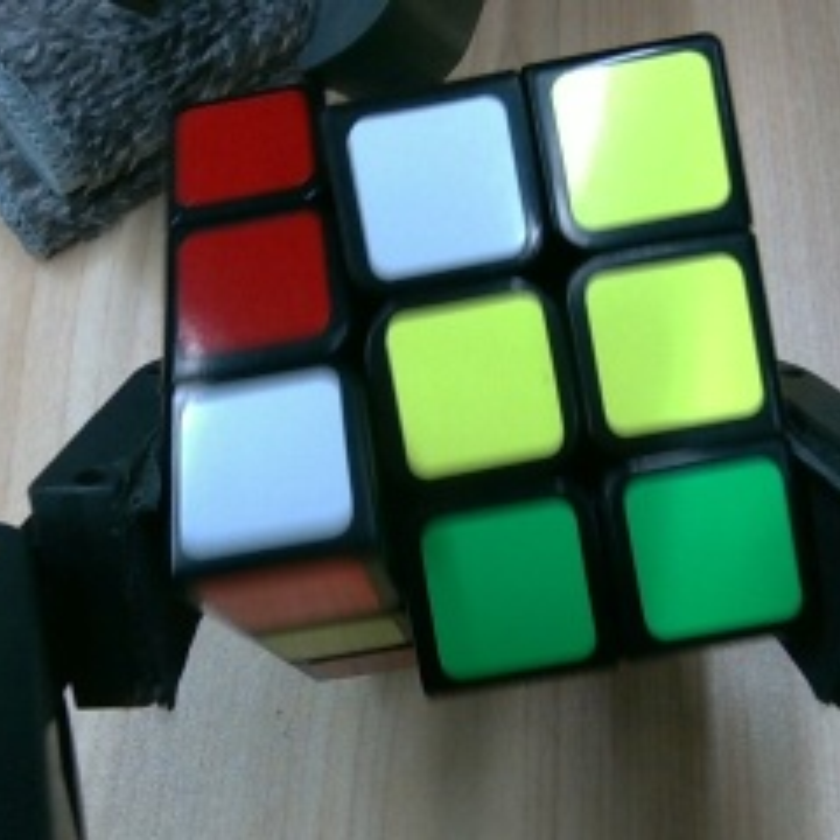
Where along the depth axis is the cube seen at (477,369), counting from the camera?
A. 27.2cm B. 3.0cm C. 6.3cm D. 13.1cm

C

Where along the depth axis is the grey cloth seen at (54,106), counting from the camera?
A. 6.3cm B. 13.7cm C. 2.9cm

B

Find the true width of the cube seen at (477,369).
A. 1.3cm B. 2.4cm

A

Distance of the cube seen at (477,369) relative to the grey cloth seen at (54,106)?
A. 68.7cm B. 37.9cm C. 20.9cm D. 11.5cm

D

